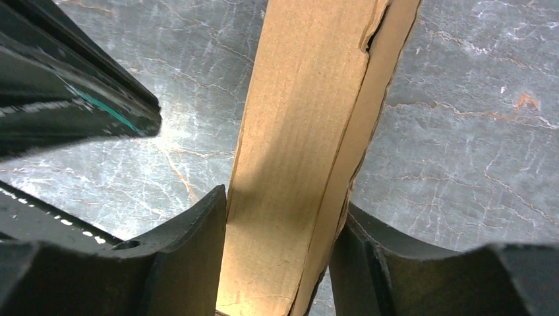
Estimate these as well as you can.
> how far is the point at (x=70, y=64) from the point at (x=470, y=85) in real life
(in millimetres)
A string stretched from the point at (x=470, y=85) to the point at (x=70, y=64) would measure 249 mm.
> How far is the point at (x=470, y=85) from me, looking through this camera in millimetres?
Looking through the camera, the point at (x=470, y=85) is about 215 mm away.
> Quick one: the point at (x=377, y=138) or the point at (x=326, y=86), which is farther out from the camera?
Ranking the point at (x=326, y=86) and the point at (x=377, y=138) by depth, the farther comes out as the point at (x=377, y=138).
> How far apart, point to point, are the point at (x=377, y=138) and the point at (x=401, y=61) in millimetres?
The point at (x=401, y=61) lies at a distance from the point at (x=377, y=138) of about 60 mm.
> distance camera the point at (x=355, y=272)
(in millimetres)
The picture puts the point at (x=355, y=272) at a depth of 87 mm.
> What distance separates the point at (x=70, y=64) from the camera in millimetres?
Looking through the camera, the point at (x=70, y=64) is about 92 mm away.
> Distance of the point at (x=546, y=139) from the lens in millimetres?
The point at (x=546, y=139) appears at a camera distance of 222 mm.
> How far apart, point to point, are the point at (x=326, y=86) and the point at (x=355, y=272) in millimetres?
The actual distance between the point at (x=326, y=86) and the point at (x=355, y=272) is close to 74 mm.
